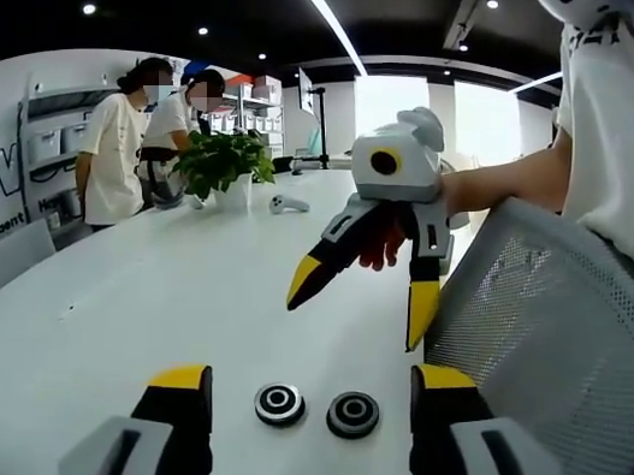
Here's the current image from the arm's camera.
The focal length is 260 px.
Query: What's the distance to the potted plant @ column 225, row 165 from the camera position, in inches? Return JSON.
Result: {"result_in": 30.5}
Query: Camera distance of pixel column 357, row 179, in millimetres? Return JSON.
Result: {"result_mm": 227}
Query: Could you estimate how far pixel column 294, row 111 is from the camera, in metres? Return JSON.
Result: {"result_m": 5.327}
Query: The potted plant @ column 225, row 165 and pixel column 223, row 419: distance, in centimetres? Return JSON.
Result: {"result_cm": 75.3}
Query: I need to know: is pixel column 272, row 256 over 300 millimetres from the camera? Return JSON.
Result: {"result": true}
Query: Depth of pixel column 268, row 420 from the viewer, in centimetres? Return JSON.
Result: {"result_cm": 16.8}
